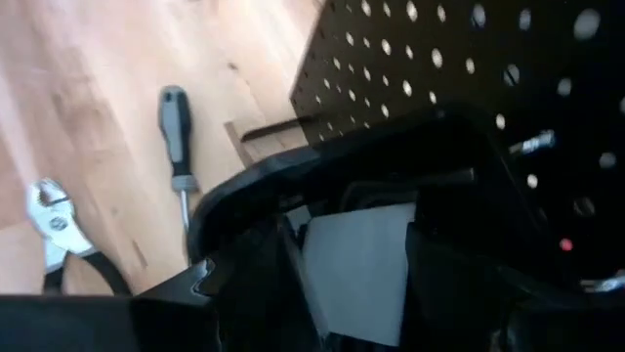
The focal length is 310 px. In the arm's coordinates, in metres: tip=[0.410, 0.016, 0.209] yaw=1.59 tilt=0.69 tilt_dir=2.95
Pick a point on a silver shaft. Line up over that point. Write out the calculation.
Silver shaft: pixel (183, 192)
Going straight down, the gripper lands at: (288, 261)
Error right in the image ~ -0.103 m
Error up in the image ~ 0.062 m
Image right, in the arm's axes = (cos(yaw), sin(yaw)) = (cos(1.59), sin(1.59)) = (-0.019, 1.000)
Image up, in the arm's axes = (-sin(yaw), cos(yaw)) = (-1.000, -0.019)
Move = error right * image right + error up * image up = -0.103 * (-0.019, 1.000) + 0.062 * (-1.000, -0.019) = (-0.060, -0.104) m
Target = tip + move = (0.410, 0.016) + (-0.060, -0.104) = (0.350, -0.088) m
Distance to move = sqrt((-0.060)**2 + (-0.104)**2) = 0.120 m
Lined up to begin with (within 0.02 m)? 0.120 >= 0.02, so no
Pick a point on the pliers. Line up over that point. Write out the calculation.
Pliers: pixel (49, 201)
Going straight down, the gripper lands at: (288, 261)
Error right in the image ~ -0.211 m
Error up in the image ~ 0.047 m
Image right, in the arm's axes = (cos(yaw), sin(yaw)) = (cos(1.59), sin(1.59)) = (-0.019, 1.000)
Image up, in the arm's axes = (-sin(yaw), cos(yaw)) = (-1.000, -0.019)
Move = error right * image right + error up * image up = -0.211 * (-0.019, 1.000) + 0.047 * (-1.000, -0.019) = (-0.043, -0.212) m
Target = tip + move = (0.410, 0.016) + (-0.043, -0.212) = (0.367, -0.196) m
Distance to move = sqrt((-0.043)**2 + (-0.212)**2) = 0.216 m
Lined up to begin with (within 0.02 m)? 0.216 >= 0.02, so no
